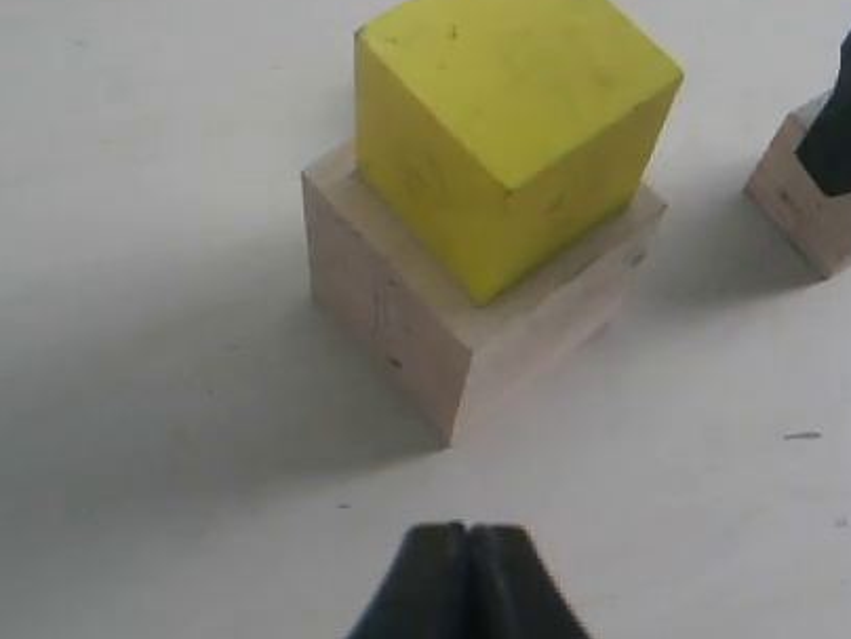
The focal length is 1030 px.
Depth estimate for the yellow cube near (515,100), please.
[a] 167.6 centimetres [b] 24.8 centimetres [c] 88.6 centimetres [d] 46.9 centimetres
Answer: [b]
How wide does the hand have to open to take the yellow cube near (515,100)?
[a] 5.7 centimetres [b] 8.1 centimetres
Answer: [b]
